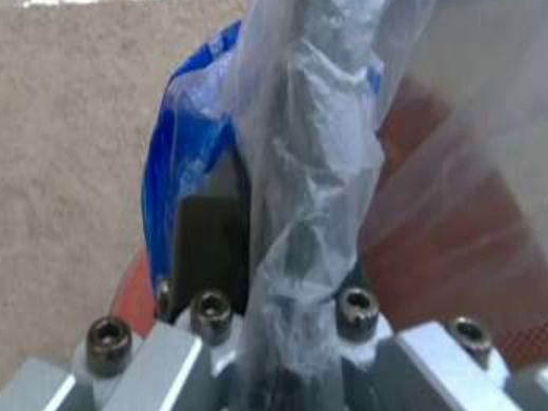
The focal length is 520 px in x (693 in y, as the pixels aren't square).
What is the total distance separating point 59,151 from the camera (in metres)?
0.400

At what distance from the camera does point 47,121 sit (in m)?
0.403

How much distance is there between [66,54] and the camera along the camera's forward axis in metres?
0.426

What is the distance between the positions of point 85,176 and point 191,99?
0.283 meters

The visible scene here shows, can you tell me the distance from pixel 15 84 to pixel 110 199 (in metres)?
0.107

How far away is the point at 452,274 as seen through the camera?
210 mm

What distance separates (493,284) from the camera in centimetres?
20.9

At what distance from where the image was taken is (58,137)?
0.403 m

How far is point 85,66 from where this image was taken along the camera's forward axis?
431 millimetres

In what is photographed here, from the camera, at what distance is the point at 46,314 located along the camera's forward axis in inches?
14.30

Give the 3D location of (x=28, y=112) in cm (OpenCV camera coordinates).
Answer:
(-19.8, -5.6, 39.7)

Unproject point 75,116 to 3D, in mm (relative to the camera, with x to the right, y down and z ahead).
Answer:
(-165, -56, 414)

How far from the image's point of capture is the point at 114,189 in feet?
1.352

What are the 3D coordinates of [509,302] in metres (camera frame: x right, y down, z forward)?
(0.089, 0.027, 0.211)
